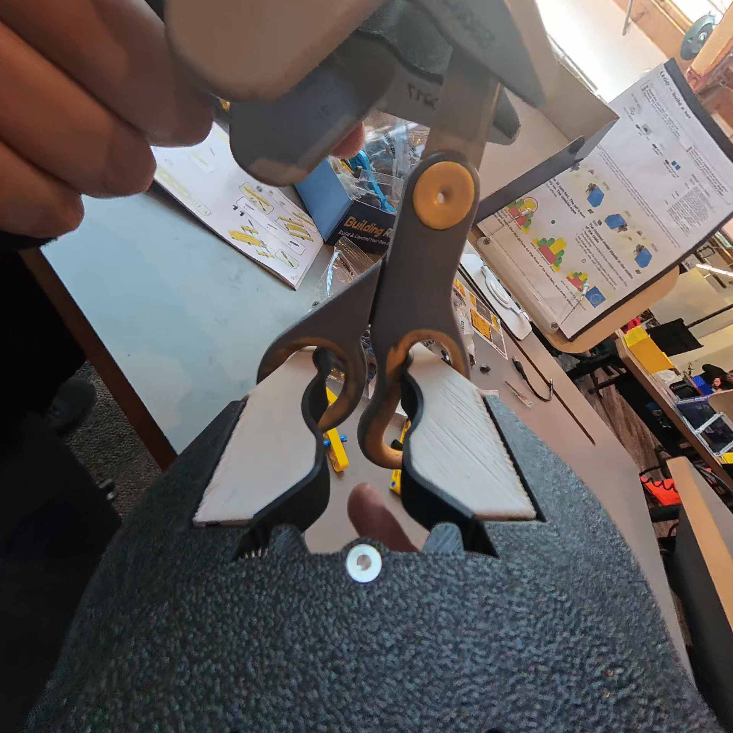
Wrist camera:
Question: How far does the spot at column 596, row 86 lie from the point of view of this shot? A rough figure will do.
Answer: 463 cm

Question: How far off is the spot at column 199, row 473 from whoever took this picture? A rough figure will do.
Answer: 7 cm

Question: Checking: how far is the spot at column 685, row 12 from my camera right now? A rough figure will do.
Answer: 383 cm

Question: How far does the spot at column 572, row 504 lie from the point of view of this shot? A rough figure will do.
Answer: 7 cm

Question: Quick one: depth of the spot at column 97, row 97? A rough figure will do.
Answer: 7 cm

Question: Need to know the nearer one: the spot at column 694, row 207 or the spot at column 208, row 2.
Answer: the spot at column 208, row 2

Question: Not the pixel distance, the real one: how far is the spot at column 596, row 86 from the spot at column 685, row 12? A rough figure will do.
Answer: 97 cm

